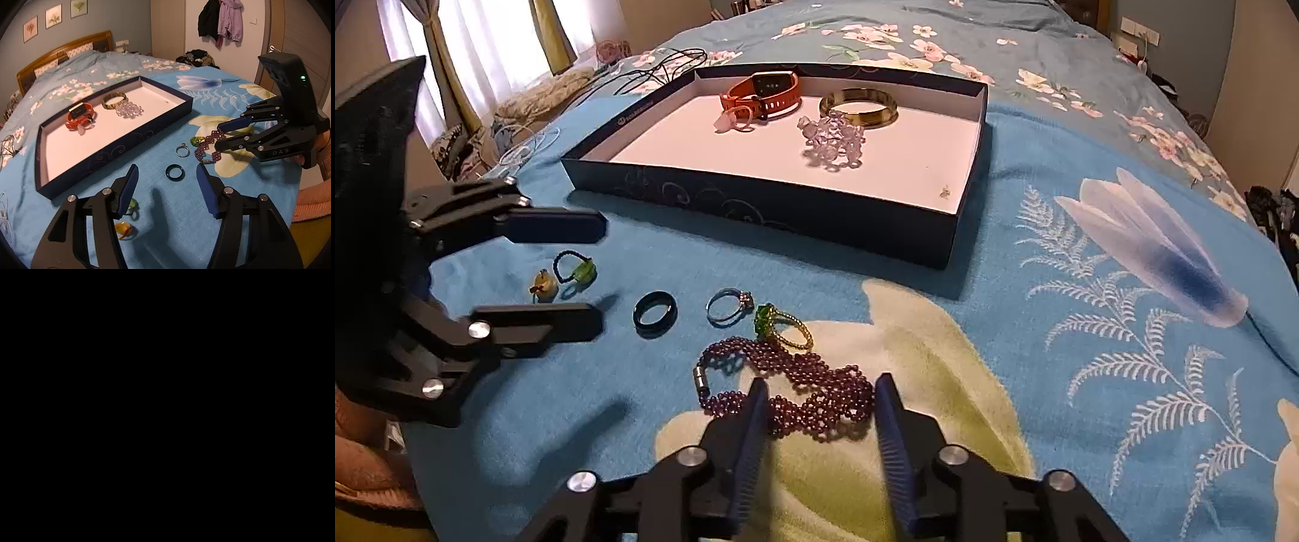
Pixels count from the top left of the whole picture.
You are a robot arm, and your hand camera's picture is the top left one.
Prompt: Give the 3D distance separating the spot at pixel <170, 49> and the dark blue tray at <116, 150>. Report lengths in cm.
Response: 236.1cm

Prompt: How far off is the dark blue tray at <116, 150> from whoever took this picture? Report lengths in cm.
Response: 16.0cm

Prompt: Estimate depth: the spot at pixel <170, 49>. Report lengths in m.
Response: 1.944m

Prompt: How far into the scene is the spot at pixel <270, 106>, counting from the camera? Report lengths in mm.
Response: 149mm

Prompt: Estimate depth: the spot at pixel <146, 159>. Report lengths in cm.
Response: 16.9cm

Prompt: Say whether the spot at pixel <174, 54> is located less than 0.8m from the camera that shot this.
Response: no

